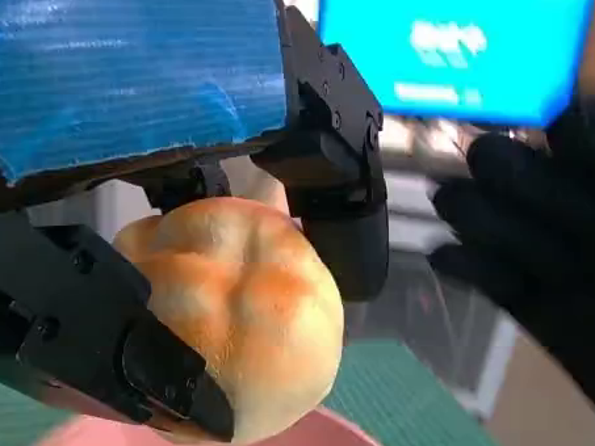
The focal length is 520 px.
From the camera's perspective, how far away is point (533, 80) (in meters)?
1.039

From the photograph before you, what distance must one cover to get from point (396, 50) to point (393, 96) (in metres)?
0.092

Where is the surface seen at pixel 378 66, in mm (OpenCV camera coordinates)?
(169, -326, 1073)

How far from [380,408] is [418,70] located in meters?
0.801

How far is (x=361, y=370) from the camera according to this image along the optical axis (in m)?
0.493

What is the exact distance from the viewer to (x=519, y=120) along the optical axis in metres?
1.061

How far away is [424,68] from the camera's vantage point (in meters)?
1.062

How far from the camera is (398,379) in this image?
0.487 metres

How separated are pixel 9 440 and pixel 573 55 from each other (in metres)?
1.120

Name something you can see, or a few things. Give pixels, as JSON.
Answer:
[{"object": "roll", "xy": [230, 306]}]

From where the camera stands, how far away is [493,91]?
3.449 feet

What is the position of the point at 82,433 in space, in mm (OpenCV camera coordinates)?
(-110, 107, 258)

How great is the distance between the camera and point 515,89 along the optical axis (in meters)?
1.045

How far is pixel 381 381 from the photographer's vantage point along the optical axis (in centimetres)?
48.1
